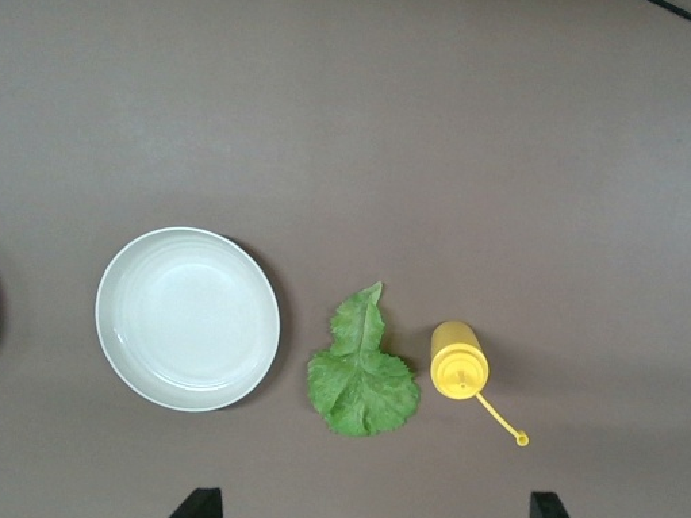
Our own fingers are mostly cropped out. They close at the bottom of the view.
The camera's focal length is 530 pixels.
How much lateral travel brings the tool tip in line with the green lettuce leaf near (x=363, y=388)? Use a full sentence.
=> The lateral move that lines the hand up with the green lettuce leaf near (x=363, y=388) is 4.2 cm to the left.
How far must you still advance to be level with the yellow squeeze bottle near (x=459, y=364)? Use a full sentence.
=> The axial distance from the jaws to the yellow squeeze bottle near (x=459, y=364) is 25.6 cm.
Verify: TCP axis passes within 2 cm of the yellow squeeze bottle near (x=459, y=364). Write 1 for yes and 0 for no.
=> 0
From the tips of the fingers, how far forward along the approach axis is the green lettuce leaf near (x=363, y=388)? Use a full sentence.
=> Only counting the approach direction, the green lettuce leaf near (x=363, y=388) is forward of the fingertip plane by 39.9 cm.
